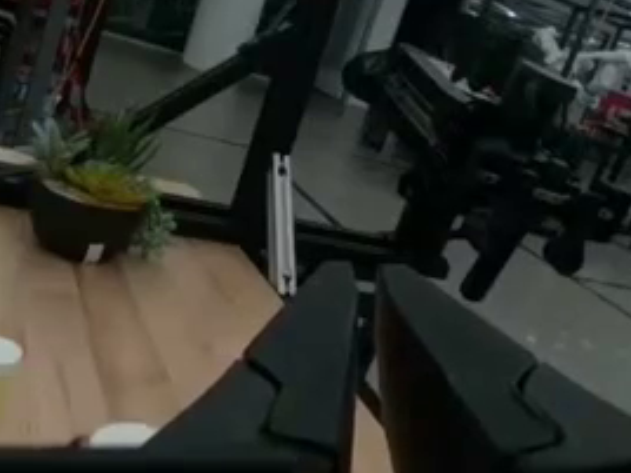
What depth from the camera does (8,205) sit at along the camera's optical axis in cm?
70.3

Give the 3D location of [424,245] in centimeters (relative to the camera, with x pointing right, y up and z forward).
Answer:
(13.1, -1.0, 92.5)

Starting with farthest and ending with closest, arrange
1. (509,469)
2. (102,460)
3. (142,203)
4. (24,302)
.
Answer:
(142,203) > (24,302) > (509,469) > (102,460)

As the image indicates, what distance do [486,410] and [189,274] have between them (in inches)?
25.63

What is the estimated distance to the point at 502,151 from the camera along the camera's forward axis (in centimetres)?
75.3

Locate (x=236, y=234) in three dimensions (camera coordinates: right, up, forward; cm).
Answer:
(-8.5, 0.4, 82.1)

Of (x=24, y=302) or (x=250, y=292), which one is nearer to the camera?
(x=24, y=302)

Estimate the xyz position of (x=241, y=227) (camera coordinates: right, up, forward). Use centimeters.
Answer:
(-8.0, 1.1, 82.1)

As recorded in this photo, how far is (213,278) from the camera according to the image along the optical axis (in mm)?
719

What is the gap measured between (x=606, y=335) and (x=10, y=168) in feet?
10.619

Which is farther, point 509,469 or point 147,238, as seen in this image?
point 147,238

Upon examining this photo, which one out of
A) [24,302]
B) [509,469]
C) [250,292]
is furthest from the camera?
[250,292]

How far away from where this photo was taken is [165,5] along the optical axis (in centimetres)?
495.8

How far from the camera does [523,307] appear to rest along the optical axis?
11.334 feet

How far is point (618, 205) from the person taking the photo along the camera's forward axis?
29.94 inches

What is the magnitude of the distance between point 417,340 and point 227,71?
2.355ft

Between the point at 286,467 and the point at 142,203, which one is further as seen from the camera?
the point at 142,203

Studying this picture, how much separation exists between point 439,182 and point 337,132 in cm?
388.3

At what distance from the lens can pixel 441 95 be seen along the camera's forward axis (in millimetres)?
872

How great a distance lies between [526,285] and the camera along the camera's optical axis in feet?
12.324

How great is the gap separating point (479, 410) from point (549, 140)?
749mm

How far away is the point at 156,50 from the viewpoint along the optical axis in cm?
504.5

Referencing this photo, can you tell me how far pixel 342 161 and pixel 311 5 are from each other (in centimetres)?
349.9
